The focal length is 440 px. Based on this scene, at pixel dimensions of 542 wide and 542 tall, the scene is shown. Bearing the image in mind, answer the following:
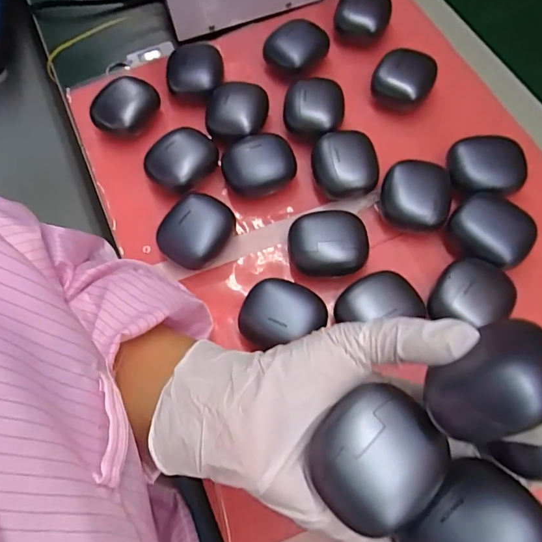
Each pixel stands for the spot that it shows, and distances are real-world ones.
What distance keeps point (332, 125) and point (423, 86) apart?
0.090 m

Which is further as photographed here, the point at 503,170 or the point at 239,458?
the point at 503,170

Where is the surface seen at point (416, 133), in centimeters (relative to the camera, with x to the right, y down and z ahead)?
(12.4, -11.7, 37.7)

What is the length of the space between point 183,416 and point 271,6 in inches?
15.95

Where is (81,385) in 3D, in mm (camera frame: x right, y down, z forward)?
(-75, 45, 177)

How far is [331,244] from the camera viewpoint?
0.311 metres

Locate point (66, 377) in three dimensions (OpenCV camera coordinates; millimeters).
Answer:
(-79, 41, 173)

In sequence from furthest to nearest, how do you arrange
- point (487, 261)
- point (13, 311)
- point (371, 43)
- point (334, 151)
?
point (371, 43) > point (334, 151) > point (487, 261) > point (13, 311)

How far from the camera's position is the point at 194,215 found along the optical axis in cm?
32.5

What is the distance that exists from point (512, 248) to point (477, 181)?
60mm

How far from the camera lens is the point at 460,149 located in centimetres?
34.1

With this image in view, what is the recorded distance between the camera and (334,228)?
0.316m

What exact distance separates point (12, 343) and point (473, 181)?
1.046 feet

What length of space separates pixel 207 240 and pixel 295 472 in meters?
0.179

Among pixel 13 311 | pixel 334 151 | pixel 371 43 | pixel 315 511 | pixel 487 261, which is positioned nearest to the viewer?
pixel 13 311

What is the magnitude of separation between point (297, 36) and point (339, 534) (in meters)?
0.380

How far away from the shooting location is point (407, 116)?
1.243ft

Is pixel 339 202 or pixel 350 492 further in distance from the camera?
pixel 339 202

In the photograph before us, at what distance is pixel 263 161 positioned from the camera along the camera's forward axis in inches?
13.68

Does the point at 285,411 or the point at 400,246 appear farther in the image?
the point at 400,246

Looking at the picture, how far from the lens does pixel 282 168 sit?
350 mm

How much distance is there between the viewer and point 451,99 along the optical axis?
382 millimetres

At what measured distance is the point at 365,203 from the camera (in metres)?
0.355
